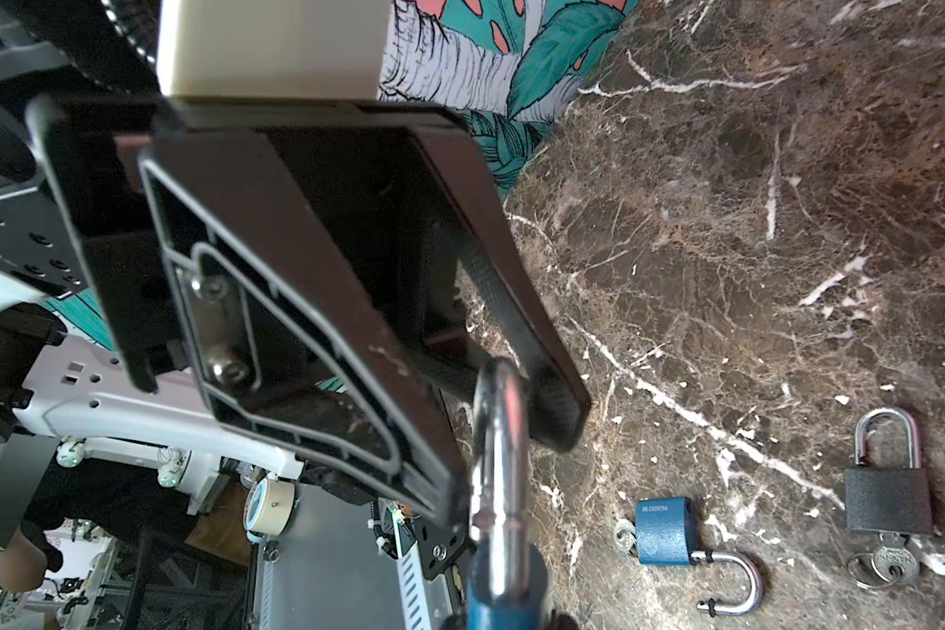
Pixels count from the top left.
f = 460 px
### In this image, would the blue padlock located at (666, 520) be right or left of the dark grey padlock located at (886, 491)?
Left.

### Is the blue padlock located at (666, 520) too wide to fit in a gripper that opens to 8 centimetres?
No.

